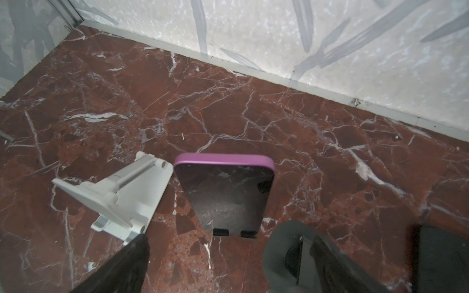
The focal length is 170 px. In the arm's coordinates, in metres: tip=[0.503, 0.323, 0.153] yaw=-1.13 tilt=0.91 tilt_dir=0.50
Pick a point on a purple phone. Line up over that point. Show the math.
Purple phone: pixel (225, 182)
Spot straight below the gripper: (235, 236)
Offset right in the image ≈ -0.002 m
Offset up in the image ≈ 0.036 m
Image right, in the arm's axes = (cos(yaw), sin(yaw)) = (cos(-1.13), sin(-1.13)) = (0.427, -0.904)
Image up, in the arm's axes = (-sin(yaw), cos(yaw)) = (0.904, 0.427)
Move = offset right * image right + offset up * image up = -0.002 * (0.427, -0.904) + 0.036 * (0.904, 0.427) = (0.032, 0.017) m
Target = tip + move = (0.503, 0.323) + (0.032, 0.017) = (0.535, 0.340) m
Length of the move = sqrt(0.032^2 + 0.017^2) = 0.036 m
Lined up before the move (within 0.02 m)? 0.036 >= 0.02, so no
